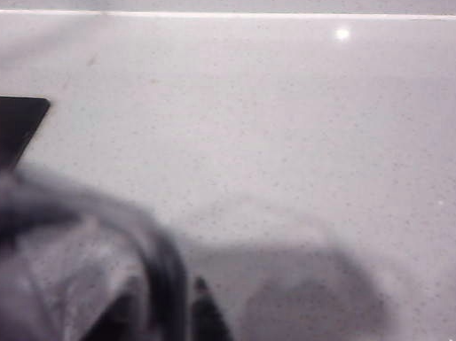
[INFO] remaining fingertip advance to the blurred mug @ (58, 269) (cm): 4
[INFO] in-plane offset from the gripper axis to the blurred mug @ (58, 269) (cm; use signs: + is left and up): (5, -4)
